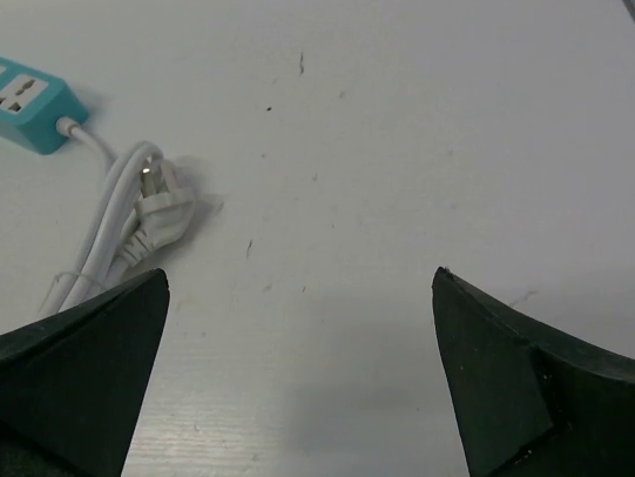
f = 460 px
Pixel (x=217, y=46) is how far from the camera? (in centimetres) Return JSON.
=> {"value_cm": 37.2}
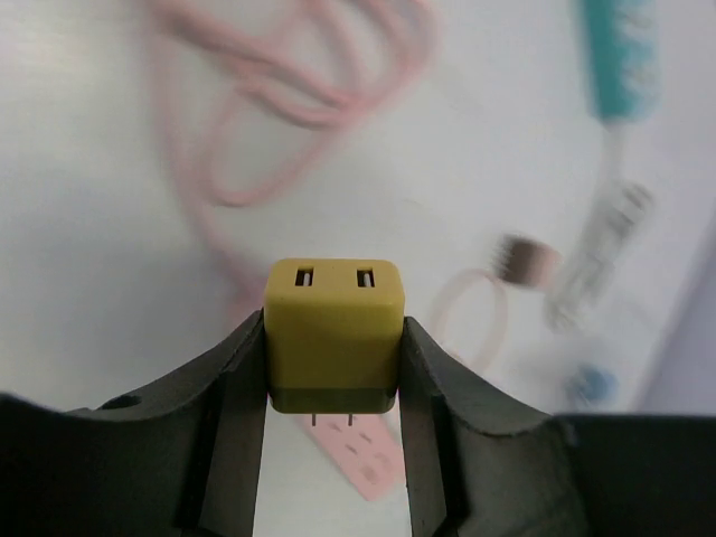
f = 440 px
Pixel (x=147, y=102) is how far from the camera? (in centimetres) Return JSON.
=> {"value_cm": 20.5}
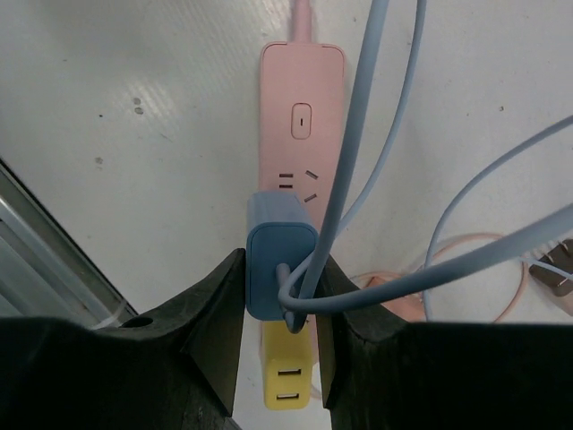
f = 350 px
Pixel (x=261, y=382) is how far from the camera? (in centimetres) Return JSON.
=> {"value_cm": 8.7}
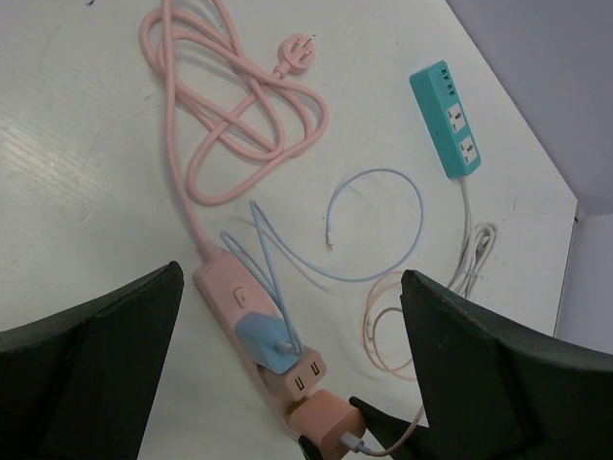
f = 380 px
Pixel (x=60, y=268) is how far from the camera? (in centimetres) Return JSON.
=> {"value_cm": 27.5}
